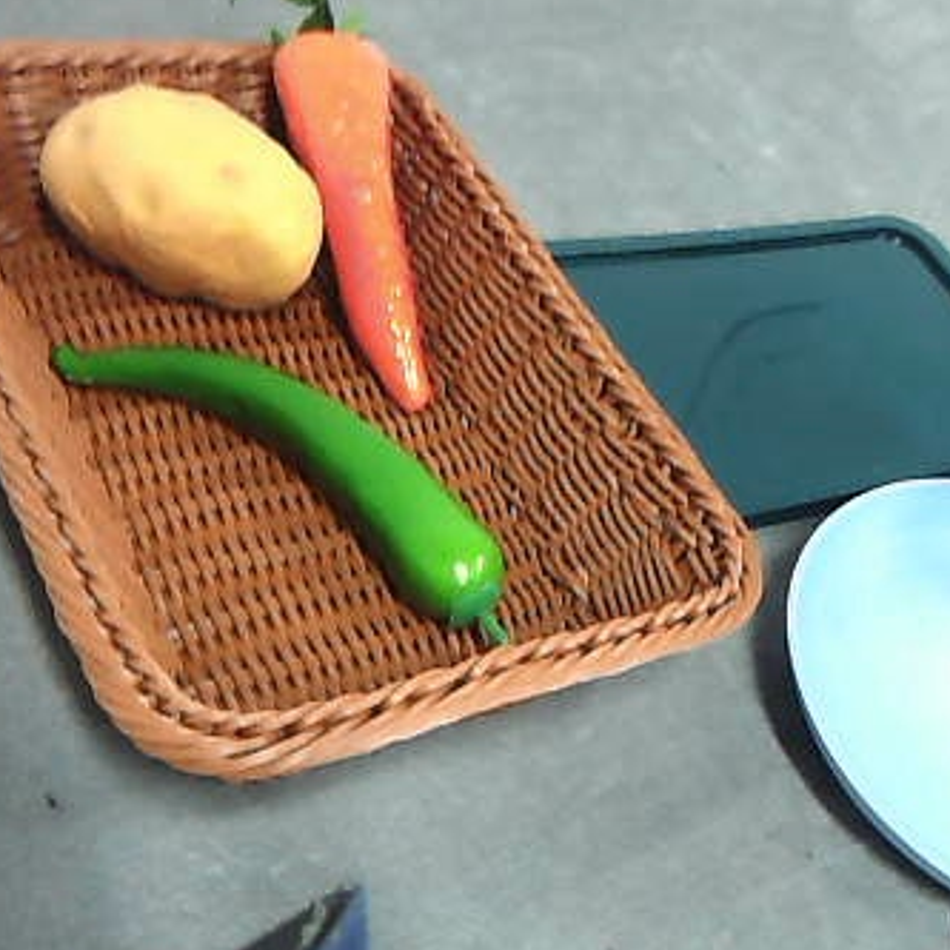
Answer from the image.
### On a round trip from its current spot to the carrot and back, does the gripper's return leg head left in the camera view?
no

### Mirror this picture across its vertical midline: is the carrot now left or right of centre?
right

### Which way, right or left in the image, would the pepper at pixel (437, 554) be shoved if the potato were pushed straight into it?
right

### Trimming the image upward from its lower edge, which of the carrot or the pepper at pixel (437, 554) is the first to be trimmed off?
the pepper

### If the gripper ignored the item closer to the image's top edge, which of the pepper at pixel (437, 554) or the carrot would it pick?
the pepper

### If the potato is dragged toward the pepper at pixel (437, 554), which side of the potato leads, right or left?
right

